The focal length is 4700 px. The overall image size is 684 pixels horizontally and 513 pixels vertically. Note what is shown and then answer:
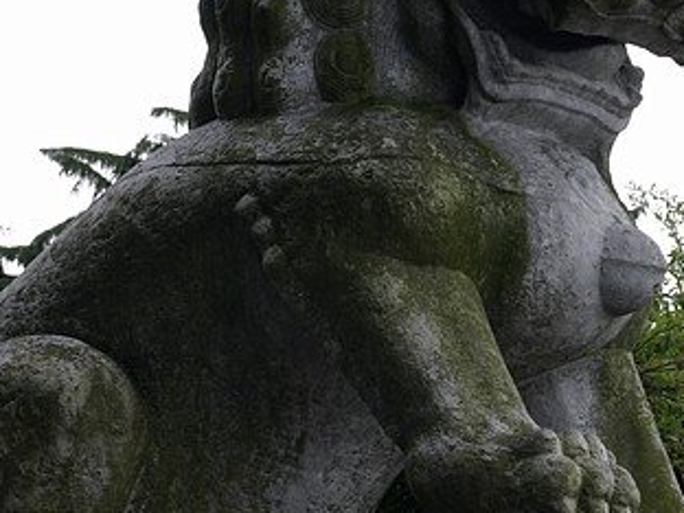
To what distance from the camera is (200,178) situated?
8.00 m

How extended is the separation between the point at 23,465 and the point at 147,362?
371mm

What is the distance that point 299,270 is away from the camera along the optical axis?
305 inches

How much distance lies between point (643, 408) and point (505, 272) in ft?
2.82

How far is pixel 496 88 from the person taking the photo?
818 centimetres

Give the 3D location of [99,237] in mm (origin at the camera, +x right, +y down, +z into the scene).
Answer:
(-420, -32, 8158)

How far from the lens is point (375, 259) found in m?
7.66

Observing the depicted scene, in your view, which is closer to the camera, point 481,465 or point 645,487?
point 481,465

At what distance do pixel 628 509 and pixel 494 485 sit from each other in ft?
1.16

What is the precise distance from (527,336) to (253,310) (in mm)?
472

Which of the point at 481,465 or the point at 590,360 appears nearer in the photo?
the point at 481,465

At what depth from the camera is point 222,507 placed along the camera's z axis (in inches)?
316

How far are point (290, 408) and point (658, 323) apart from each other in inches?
305

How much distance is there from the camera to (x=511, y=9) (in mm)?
8224

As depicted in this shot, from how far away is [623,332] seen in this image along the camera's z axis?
8.49 m

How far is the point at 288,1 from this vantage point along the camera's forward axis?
821 centimetres

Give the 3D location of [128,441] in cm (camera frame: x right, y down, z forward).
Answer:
(-36, 32, 801)

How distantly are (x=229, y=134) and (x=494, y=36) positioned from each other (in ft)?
1.65

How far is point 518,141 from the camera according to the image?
812 centimetres

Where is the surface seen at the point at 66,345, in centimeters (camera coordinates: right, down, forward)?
(-47, 15, 800)
